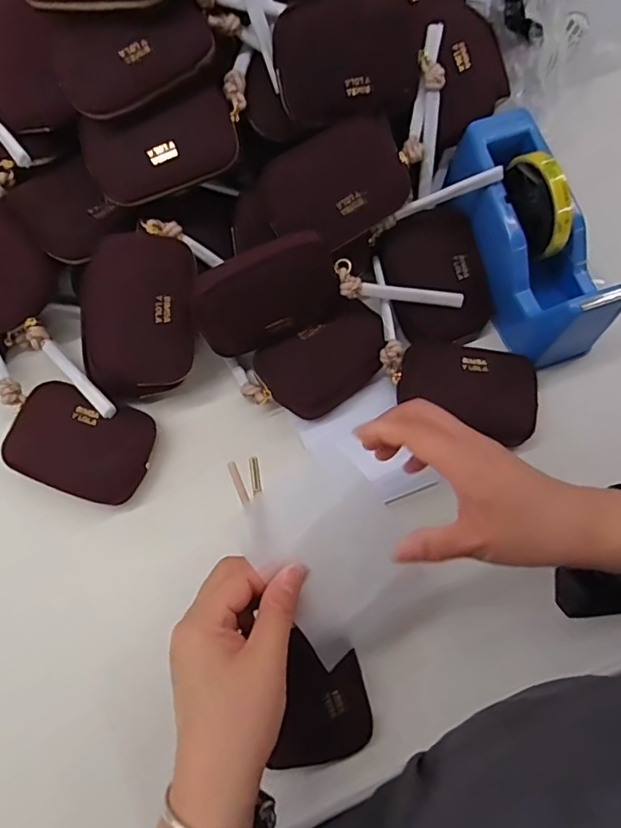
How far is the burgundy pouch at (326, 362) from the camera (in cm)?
45.4
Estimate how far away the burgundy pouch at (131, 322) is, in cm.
42.7
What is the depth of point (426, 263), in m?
0.46
